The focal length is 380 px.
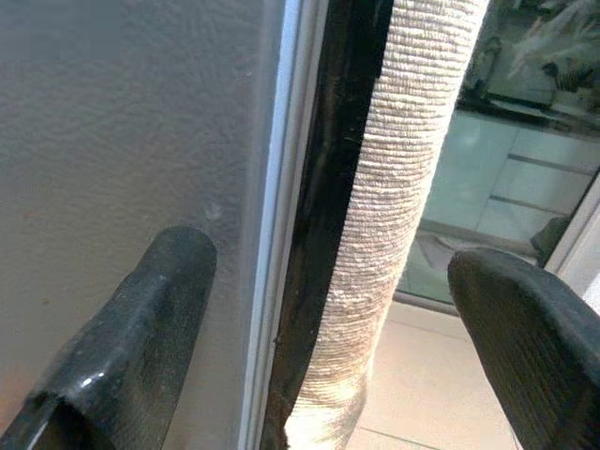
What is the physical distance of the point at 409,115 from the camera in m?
0.088

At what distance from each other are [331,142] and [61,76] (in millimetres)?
65

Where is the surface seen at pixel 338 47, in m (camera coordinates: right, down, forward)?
(0.007, -0.039, 0.079)

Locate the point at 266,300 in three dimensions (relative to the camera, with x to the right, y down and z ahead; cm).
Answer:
(-1.2, 2.1, 11.6)

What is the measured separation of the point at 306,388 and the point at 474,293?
0.073 meters

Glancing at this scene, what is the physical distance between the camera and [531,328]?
2.69 inches

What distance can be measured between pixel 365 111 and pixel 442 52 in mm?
21

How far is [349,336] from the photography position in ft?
0.400

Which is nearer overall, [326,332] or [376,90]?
[376,90]

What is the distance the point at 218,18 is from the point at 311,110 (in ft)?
0.088

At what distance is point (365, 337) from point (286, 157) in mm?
65

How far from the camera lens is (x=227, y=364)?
0.429 feet

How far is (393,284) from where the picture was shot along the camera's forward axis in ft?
0.394

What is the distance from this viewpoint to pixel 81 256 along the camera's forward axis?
11.3 cm

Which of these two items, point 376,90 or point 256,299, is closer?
point 376,90

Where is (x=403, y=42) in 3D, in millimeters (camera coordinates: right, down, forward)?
(21, -40, 79)

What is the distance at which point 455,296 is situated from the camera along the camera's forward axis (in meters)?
0.101

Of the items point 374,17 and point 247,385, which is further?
point 247,385

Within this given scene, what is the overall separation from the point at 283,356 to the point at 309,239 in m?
0.045

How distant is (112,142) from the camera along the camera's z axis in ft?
0.308

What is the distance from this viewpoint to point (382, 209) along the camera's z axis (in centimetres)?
10.0
